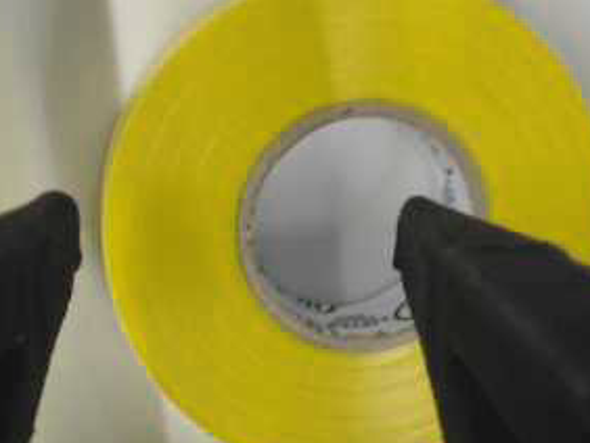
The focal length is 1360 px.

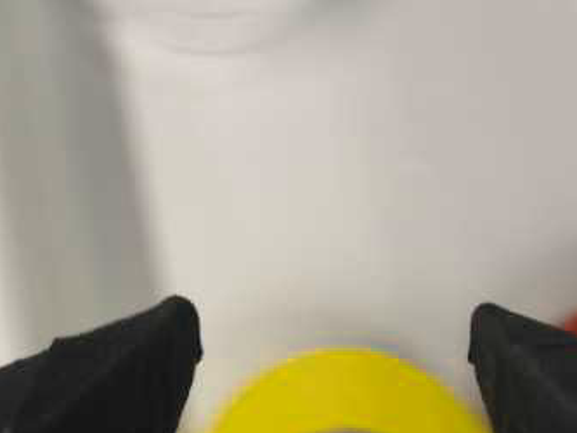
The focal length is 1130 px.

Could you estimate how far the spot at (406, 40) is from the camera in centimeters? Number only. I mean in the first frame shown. 19.3
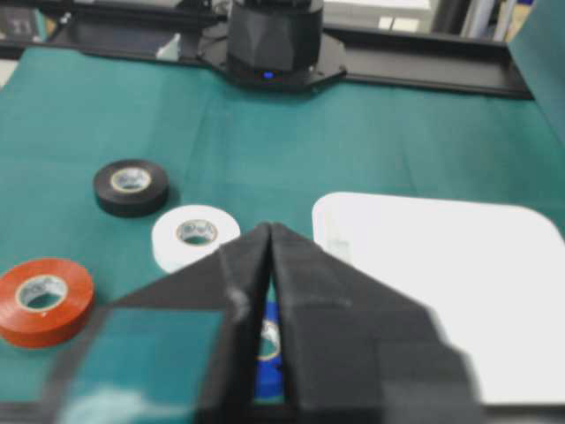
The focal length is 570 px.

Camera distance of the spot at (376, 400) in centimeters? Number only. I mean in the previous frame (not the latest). 25.7
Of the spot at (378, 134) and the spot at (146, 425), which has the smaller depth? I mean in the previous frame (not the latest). spot at (146, 425)
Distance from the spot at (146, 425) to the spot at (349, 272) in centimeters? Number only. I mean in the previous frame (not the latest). 15.8
